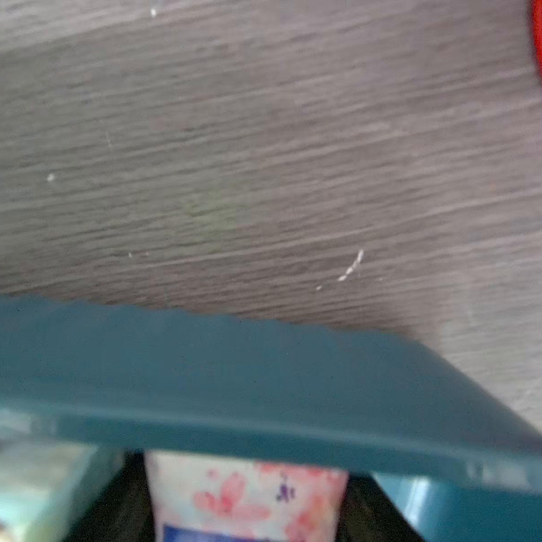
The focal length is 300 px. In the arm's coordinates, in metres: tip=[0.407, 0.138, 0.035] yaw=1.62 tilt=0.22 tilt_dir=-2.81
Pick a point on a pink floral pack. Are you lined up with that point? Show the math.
Pink floral pack: pixel (244, 492)
Where the gripper would land: (259, 400)
Error right in the image ≈ 0.000 m
Error up in the image ≈ 0.017 m (measured in the arm's xy plane; from this camera angle, the point appears below the landing spot)
Image right, in the arm's axes = (cos(yaw), sin(yaw)) = (cos(1.62), sin(1.62)) = (-0.049, 0.999)
Image up, in the arm's axes = (-sin(yaw), cos(yaw)) = (-0.999, -0.049)
Move = error right × image right + error up × image up = 0.000 × (-0.049, 0.999) + 0.017 × (-0.999, -0.049) = (-0.017, -0.001) m
Target = tip + move = (0.407, 0.138) + (-0.017, -0.001) = (0.390, 0.137) m
Length of the move = √((-0.017)² + (-0.001)²) = 0.017 m
Lined up (within 0.02 m)? 0.017 < 0.02, so yes
